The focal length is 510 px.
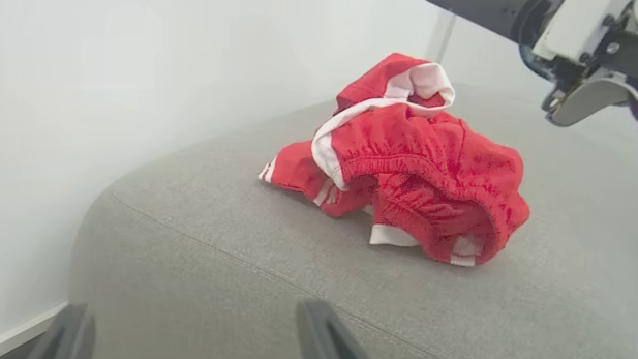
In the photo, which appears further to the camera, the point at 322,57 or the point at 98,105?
the point at 322,57

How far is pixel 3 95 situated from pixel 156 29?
0.775ft

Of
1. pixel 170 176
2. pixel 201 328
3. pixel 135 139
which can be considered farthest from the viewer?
pixel 135 139

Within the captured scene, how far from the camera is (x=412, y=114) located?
47.3 cm

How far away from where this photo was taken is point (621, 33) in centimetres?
30.4

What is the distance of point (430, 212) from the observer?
43.3cm

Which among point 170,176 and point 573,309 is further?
point 170,176

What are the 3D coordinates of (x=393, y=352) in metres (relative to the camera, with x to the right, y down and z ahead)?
(0.056, 0.131, 0.392)

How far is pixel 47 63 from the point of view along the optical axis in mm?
527

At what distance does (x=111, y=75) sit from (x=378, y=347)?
0.464 m

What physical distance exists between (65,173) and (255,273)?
1.097 ft

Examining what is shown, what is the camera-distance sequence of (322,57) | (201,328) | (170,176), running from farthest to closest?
(322,57)
(170,176)
(201,328)

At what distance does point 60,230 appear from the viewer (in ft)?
2.086

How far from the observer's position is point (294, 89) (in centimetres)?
111.5

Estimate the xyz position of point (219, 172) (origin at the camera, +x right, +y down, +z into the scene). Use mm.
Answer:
(-108, -8, 553)

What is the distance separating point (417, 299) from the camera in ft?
1.372

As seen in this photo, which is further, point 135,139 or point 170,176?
point 135,139

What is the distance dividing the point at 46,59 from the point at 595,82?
1.627 feet

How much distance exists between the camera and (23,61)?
1.638ft

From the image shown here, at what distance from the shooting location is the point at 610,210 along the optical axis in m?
0.674

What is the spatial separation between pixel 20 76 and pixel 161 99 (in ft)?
0.809

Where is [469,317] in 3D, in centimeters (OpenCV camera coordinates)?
(11.4, 10.7, 41.1)

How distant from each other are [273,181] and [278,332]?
0.533ft
